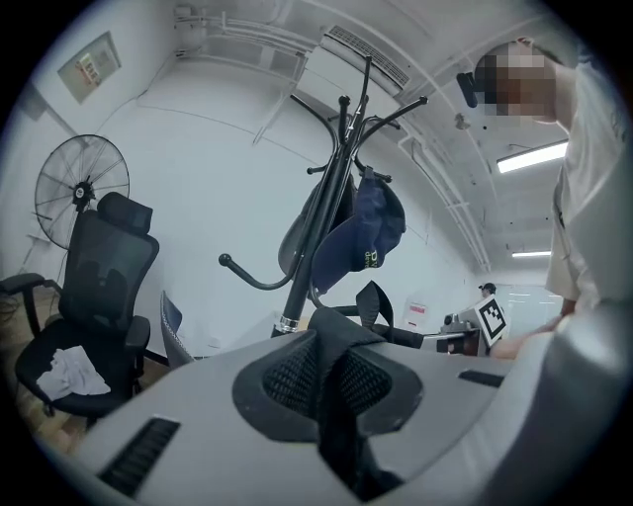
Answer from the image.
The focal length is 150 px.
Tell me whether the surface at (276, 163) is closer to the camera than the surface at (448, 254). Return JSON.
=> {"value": true}
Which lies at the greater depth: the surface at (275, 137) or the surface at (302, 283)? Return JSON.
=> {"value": "surface at (275, 137)"}
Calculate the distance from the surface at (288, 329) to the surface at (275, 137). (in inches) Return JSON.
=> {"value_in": 61.6}
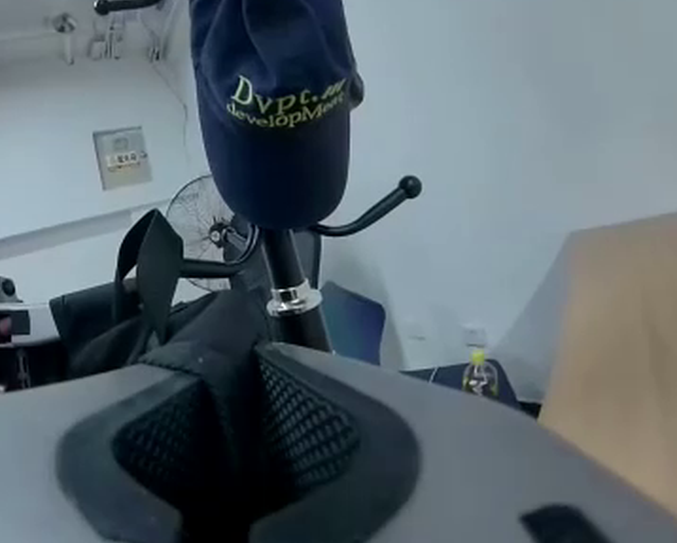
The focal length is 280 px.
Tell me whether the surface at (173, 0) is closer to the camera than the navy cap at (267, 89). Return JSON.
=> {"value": false}
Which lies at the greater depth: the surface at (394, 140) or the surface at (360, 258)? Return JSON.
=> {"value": "surface at (360, 258)"}
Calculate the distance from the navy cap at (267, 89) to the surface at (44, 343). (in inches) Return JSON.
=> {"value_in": 9.2}
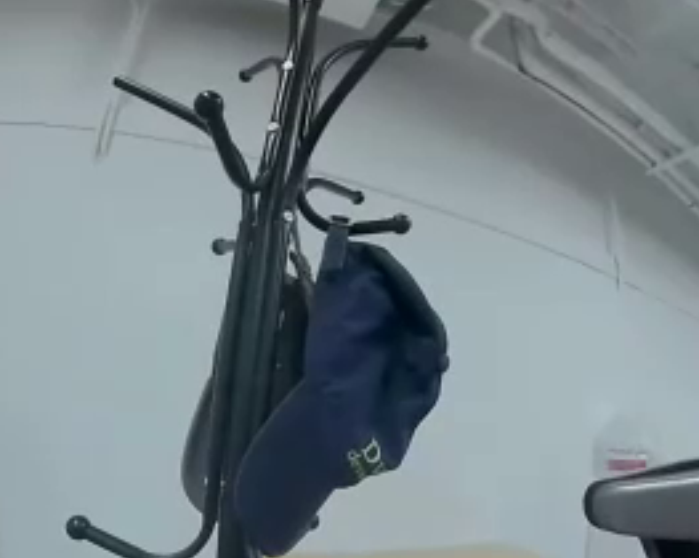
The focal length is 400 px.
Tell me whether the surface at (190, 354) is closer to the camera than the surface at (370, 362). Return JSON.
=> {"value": false}
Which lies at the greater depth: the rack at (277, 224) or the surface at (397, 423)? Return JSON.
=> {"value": "rack at (277, 224)"}
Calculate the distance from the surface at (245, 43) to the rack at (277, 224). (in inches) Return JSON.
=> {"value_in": 65.2}
